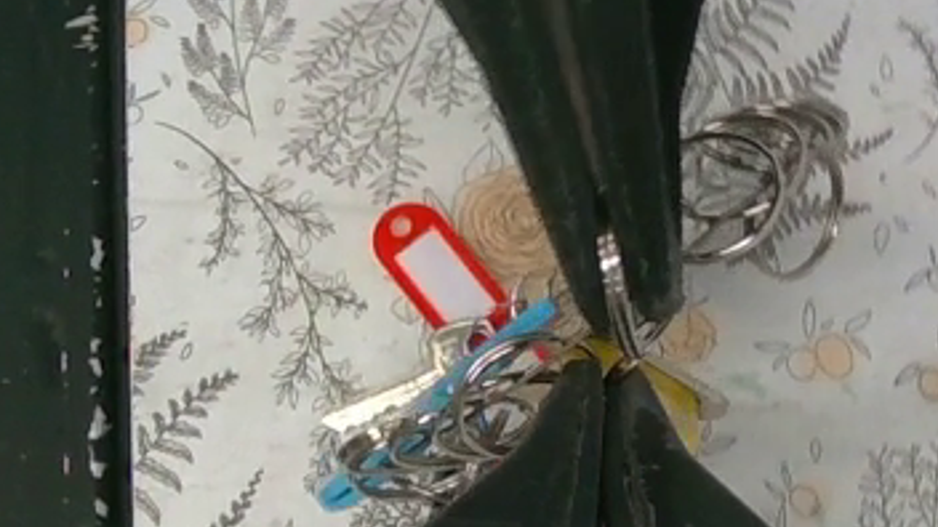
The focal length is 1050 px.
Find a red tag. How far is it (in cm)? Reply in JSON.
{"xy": [433, 264], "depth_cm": 30.1}
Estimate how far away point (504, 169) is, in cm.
31.3
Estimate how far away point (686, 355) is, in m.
0.297
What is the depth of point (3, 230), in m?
0.295
